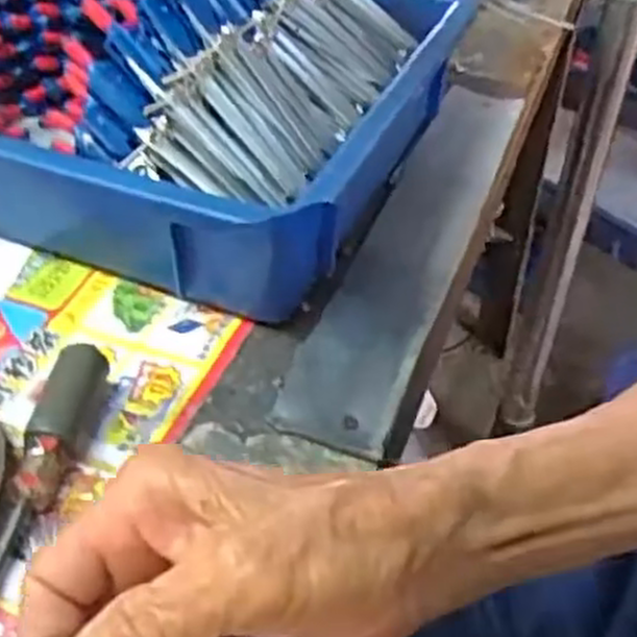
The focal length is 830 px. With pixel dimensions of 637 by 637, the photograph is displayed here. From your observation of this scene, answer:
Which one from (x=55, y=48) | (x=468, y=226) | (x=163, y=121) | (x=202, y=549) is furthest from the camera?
(x=55, y=48)

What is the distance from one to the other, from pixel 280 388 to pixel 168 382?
0.172 feet

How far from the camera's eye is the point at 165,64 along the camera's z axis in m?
0.39

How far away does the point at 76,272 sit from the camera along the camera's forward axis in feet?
1.46

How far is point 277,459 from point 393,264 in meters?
0.14

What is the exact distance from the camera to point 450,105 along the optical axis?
0.58m

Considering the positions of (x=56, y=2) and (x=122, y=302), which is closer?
(x=122, y=302)

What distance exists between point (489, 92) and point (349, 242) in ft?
0.73

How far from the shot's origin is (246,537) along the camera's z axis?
19.8 cm

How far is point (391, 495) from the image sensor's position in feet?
0.73

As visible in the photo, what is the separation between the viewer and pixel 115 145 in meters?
0.41

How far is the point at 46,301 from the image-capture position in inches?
16.87

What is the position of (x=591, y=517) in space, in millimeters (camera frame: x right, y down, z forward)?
(81, 59, 263)

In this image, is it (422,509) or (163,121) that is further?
(163,121)

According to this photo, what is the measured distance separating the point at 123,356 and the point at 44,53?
254 mm

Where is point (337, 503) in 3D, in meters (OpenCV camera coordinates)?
(0.004, 0.046, 0.216)

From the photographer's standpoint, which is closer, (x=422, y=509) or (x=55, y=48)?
(x=422, y=509)

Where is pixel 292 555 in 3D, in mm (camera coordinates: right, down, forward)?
(-7, 55, 200)

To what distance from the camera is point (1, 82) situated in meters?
0.55

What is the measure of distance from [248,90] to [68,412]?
0.19m

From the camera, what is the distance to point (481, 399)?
1.37 meters

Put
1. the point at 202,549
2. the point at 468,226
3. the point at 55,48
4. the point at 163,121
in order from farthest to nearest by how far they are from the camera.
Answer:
1. the point at 55,48
2. the point at 468,226
3. the point at 163,121
4. the point at 202,549

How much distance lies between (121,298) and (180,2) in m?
0.15
